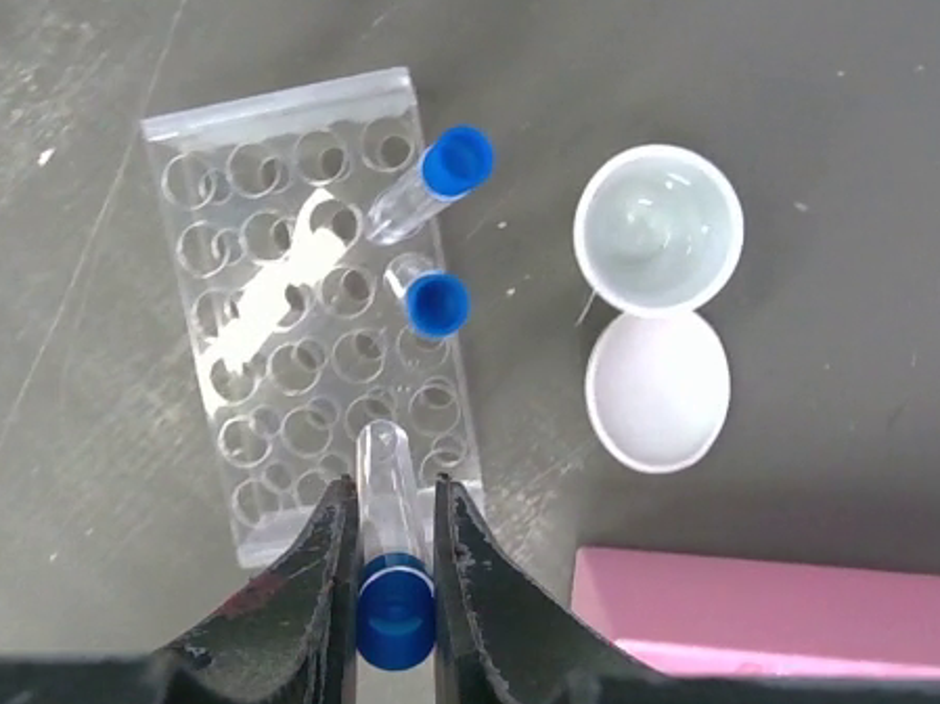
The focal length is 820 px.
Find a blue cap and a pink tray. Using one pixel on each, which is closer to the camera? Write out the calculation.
Blue cap: at (459, 160), depth ≈ 17.1 cm
Pink tray: at (687, 614), depth ≈ 22.4 cm
Compare the depths: 17.1 < 22.4
Answer: blue cap
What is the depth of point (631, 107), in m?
0.249
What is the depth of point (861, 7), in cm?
24.0
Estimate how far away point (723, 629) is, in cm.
21.4
